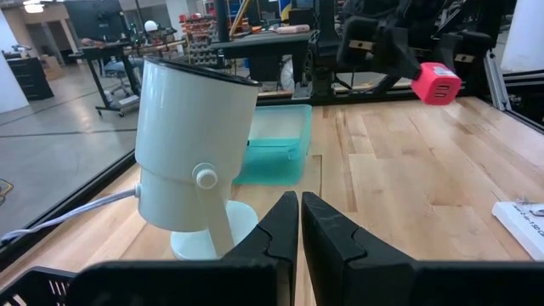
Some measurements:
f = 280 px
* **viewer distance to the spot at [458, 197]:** 366 millimeters.
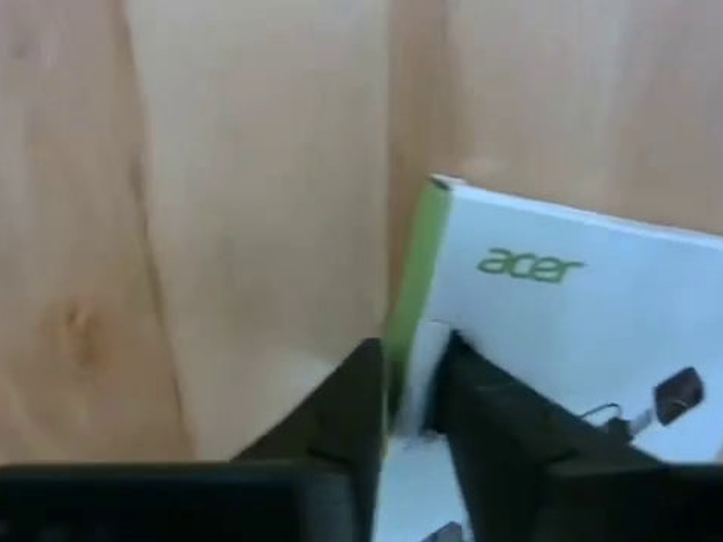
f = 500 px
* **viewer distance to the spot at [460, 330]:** 99 millimeters.
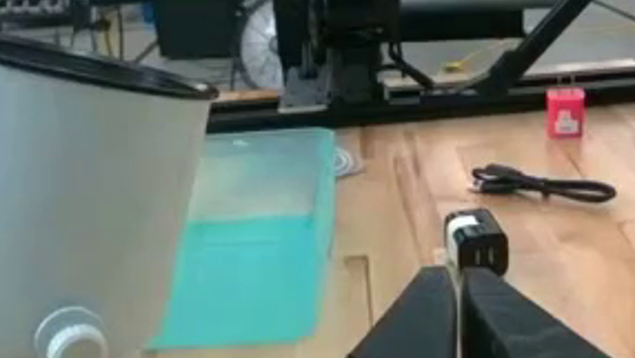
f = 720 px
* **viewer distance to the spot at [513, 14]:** 763 millimeters.
